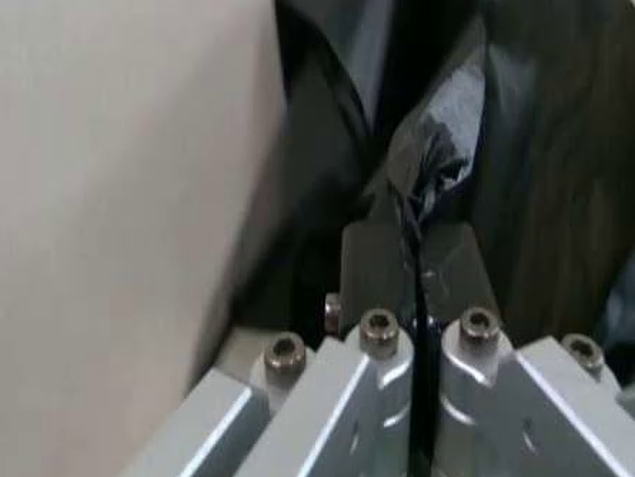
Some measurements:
What depth would a depth sensor at the camera report for pixel (136, 327)? -> 0.45m.
What distance separates pixel (106, 320) from the camera? -> 0.43m.
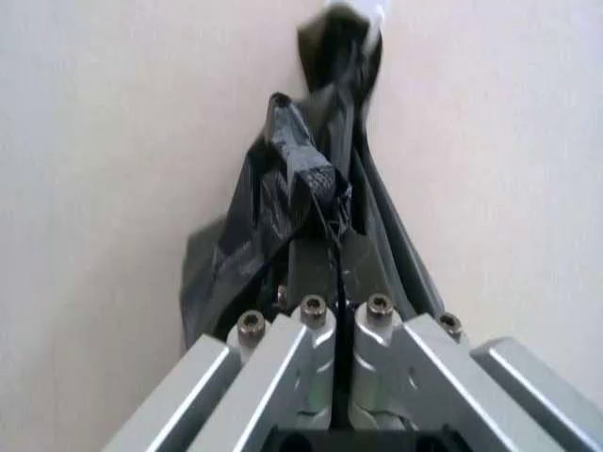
What depth would a depth sensor at the camera report for pixel (205, 211)? -> 0.25m.
What distance separates pixel (577, 216) from the camera? -> 0.40m.
